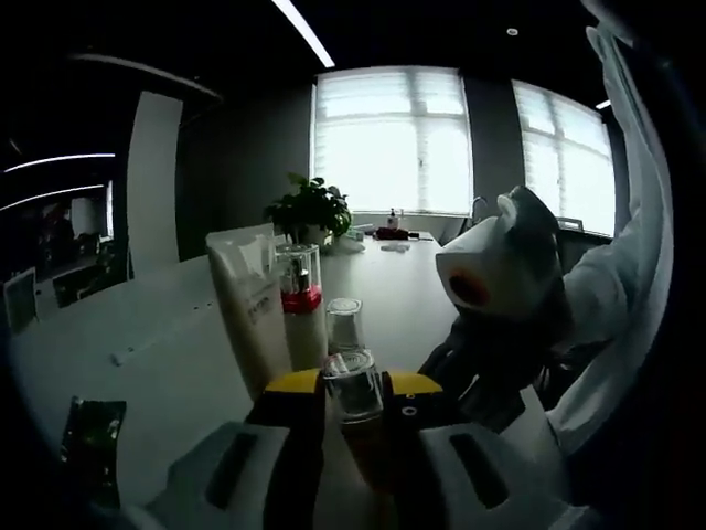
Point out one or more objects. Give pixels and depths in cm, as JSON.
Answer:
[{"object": "long pale tabletop", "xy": [164, 342], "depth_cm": 27.9}, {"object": "red-banded bottle", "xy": [300, 298], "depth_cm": 17.6}, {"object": "white tube", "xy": [252, 315], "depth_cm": 11.7}]

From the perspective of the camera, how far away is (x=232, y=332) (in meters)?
0.110

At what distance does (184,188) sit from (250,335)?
3.659 metres

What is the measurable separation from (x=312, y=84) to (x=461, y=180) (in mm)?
2073

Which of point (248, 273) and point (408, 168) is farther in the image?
point (408, 168)

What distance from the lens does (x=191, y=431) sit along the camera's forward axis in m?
0.141

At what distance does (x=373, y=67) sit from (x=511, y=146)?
1.831 meters

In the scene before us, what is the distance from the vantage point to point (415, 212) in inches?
93.91

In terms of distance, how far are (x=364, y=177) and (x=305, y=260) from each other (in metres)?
2.421

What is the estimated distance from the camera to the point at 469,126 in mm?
1948

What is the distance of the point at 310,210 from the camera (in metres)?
0.945

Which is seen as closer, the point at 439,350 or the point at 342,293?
the point at 439,350

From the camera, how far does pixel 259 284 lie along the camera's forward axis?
0.127m

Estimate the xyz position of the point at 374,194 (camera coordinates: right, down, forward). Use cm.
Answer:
(18.7, -75.7, 243.1)

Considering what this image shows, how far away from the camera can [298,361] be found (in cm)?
18.0

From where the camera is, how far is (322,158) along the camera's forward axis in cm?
244.5

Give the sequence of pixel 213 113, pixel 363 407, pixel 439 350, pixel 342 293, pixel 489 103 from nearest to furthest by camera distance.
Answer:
pixel 363 407 → pixel 439 350 → pixel 342 293 → pixel 489 103 → pixel 213 113

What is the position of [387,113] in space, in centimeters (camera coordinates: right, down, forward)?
(33.8, -167.8, 216.4)
